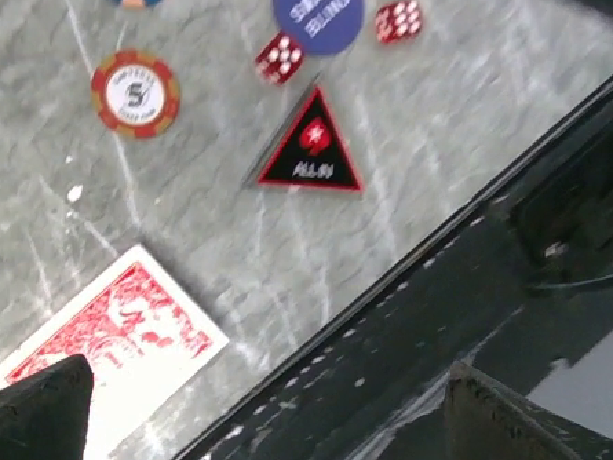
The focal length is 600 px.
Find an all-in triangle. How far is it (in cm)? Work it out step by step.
Pixel: (307, 157)
Edges: (309, 186), (316, 85)
Size in pixels = √((316 − 309)² + (186 − 85)²) = 101 px
Physical size ≈ 5.0 cm
Depth = focal length × physical size ÷ size in pixels = 600 × 5.0 ÷ 101 = 29.7 cm
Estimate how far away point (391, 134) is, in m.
0.321
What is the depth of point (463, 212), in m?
0.348
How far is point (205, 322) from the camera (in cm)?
28.9
